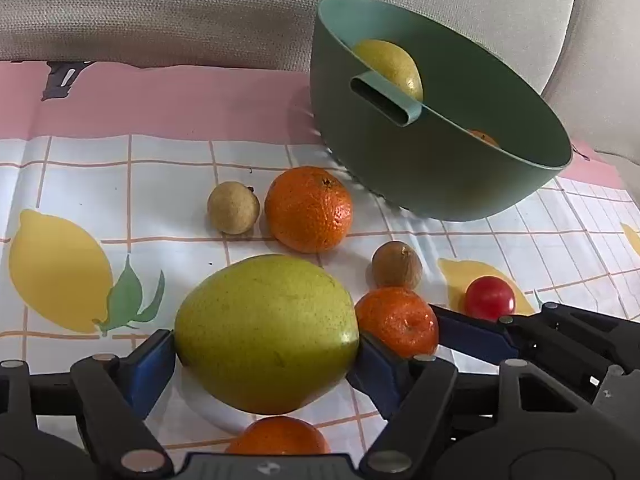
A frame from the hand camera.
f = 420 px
Input: Which way must the camera pan, right or left, for the red tomato at pixel (x=488, y=298) to leave the frame without ever passing the middle?
Output: left
Input: A person stands across from the camera looking straight at it. To that person, is the orange at pixel (x=277, y=434) on the right or left side of the red tomato at pixel (x=488, y=298)?
Output: right
Input: Does the orange at pixel (x=277, y=434) miss out on being the more distant of it and the red tomato at pixel (x=488, y=298) from the lens?
Output: yes
